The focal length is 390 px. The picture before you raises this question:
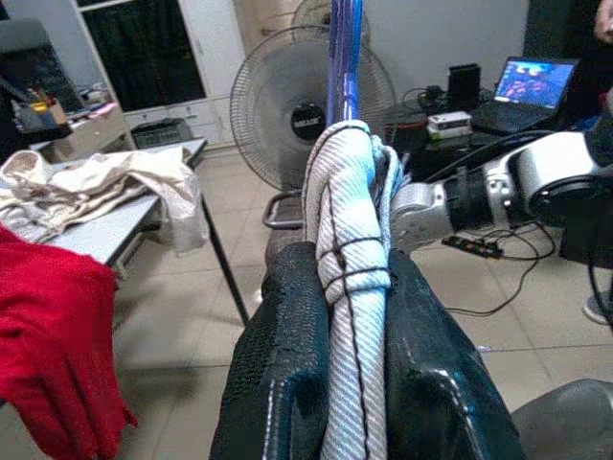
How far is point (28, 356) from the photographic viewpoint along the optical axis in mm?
467

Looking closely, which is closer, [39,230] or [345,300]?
[345,300]

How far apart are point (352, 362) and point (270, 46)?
3.545 ft

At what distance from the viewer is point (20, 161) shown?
781mm

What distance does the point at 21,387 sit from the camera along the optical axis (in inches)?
17.74

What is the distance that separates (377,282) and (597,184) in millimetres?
291

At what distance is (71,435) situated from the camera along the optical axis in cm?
50.6

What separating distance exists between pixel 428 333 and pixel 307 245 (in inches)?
1.26

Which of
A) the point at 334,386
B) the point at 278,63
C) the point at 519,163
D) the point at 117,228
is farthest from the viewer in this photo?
the point at 278,63

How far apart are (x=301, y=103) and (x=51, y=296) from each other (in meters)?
0.744

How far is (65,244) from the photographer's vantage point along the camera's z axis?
72.6cm

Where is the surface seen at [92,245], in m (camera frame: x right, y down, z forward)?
(-0.395, 0.031, 0.702)

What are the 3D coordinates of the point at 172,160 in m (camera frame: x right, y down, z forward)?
(-0.318, -0.156, 0.895)

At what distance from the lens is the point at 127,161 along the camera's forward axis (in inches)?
32.71

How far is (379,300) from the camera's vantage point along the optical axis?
0.220ft

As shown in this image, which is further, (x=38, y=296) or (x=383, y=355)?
(x=38, y=296)

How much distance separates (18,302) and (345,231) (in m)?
0.597

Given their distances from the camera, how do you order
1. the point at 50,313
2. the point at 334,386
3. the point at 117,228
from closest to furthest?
the point at 334,386 < the point at 50,313 < the point at 117,228

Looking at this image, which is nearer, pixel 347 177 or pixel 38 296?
pixel 347 177

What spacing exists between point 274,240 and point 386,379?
3.531 ft

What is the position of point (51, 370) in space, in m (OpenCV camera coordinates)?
(-0.321, 0.175, 0.479)

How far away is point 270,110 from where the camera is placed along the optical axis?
1062 mm

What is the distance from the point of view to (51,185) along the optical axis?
2.570ft
